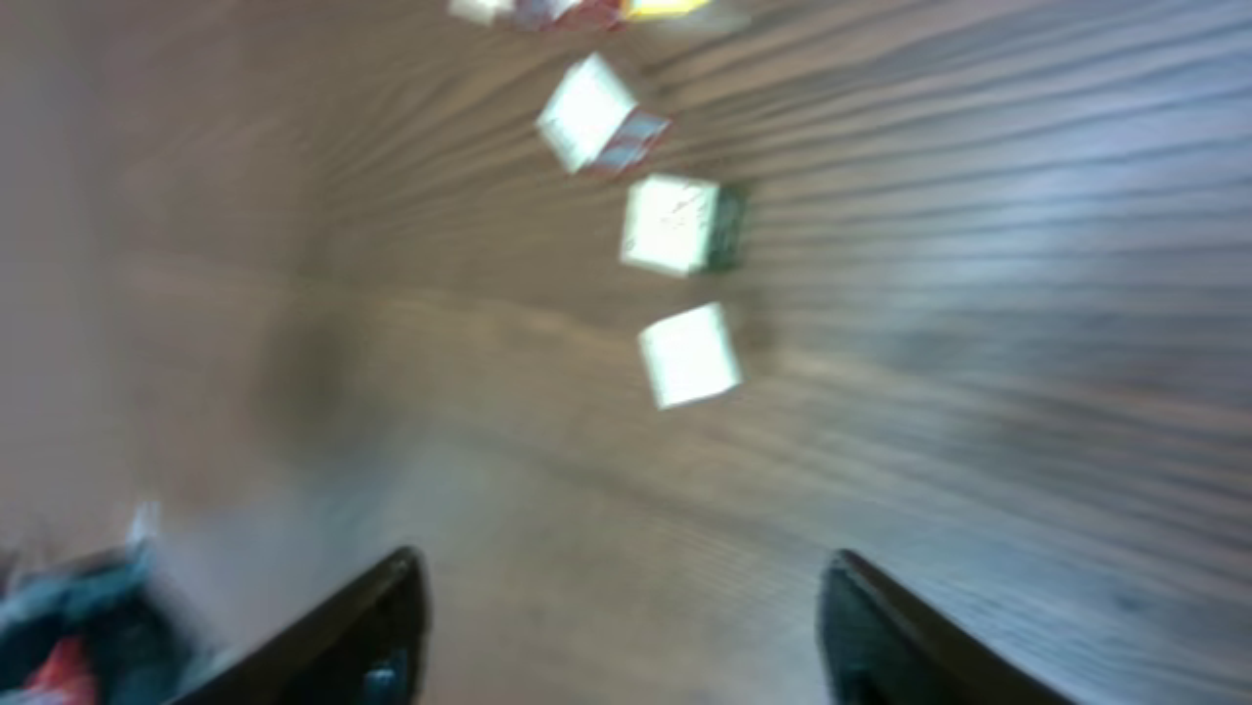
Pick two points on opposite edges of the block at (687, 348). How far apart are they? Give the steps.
Physical span ≈ 3.1 cm
Edges: (678, 315), (701, 398)
Apparent span = √((701 - 678)² + (398 - 315)²) = 86 px
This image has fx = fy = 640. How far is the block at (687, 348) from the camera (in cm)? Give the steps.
Depth = focal length × physical span / apparent span = 640 × 3.1 / 86 = 23.1 cm
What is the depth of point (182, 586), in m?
0.726
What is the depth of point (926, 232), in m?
0.201
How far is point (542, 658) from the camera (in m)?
0.345
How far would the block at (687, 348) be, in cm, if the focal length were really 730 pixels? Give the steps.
Depth = focal length × physical span / apparent span = 730 × 3.1 / 86 = 26.3 cm
